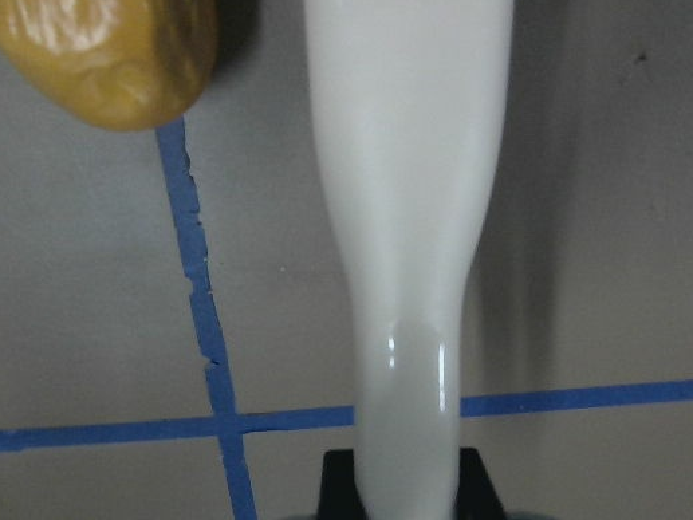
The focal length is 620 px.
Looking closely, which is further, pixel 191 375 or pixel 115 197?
pixel 191 375

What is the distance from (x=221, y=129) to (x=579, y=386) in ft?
0.54

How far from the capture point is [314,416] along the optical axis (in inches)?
9.72

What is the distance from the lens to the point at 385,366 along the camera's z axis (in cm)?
13.4

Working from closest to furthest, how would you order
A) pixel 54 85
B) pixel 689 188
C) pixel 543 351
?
1. pixel 54 85
2. pixel 689 188
3. pixel 543 351

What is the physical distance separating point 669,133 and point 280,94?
0.13 meters

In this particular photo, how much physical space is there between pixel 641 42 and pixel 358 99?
116 millimetres

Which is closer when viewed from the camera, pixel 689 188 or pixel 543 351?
pixel 689 188

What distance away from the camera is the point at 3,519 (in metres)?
0.27

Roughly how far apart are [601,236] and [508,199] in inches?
1.44

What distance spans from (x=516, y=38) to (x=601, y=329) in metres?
0.11

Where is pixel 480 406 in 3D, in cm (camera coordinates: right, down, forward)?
(5.3, 5.8, 24.5)

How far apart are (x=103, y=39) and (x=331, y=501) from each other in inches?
4.59

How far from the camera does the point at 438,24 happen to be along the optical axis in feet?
0.40

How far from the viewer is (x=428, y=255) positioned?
13.0 cm

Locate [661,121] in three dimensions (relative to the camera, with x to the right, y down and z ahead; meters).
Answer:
(0.102, -0.045, 0.200)

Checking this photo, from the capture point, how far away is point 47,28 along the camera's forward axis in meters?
0.14

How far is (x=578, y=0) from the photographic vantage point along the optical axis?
0.609 ft

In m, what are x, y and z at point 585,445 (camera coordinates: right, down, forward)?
(0.098, 0.076, 0.253)

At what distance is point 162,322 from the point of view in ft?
0.75

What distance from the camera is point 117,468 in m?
0.26

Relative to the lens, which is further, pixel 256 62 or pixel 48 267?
pixel 48 267

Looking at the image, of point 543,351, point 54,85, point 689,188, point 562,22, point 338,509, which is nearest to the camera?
point 338,509
